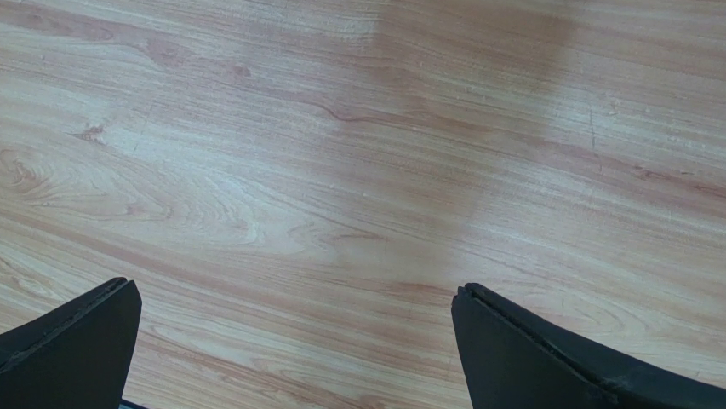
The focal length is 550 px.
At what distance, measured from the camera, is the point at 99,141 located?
0.33m

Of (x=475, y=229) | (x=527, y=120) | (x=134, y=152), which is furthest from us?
(x=134, y=152)

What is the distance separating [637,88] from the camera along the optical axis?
10.45 inches

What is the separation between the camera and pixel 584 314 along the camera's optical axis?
0.996ft

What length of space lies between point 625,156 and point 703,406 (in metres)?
0.23

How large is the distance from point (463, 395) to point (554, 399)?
10.10 inches

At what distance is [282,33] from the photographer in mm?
286

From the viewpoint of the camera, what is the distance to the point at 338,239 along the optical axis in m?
0.32

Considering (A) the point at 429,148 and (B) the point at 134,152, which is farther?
(B) the point at 134,152

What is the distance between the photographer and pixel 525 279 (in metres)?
0.30

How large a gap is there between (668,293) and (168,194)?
0.28m

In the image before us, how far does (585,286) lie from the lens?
11.75 inches

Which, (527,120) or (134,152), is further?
(134,152)

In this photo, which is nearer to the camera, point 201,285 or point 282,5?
point 282,5

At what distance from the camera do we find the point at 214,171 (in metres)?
0.32

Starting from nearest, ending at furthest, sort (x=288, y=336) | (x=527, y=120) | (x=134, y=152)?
(x=527, y=120)
(x=134, y=152)
(x=288, y=336)

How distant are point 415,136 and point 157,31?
154mm

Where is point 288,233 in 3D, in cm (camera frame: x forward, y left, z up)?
(32.2, 4.4, -1.7)

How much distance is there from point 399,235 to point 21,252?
0.27m

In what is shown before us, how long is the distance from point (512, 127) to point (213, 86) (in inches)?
6.30

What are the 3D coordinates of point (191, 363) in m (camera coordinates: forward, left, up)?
(0.369, 0.121, -0.111)

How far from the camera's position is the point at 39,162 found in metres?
0.34

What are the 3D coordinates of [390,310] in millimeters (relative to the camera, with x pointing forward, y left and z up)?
(325, -15, -62)
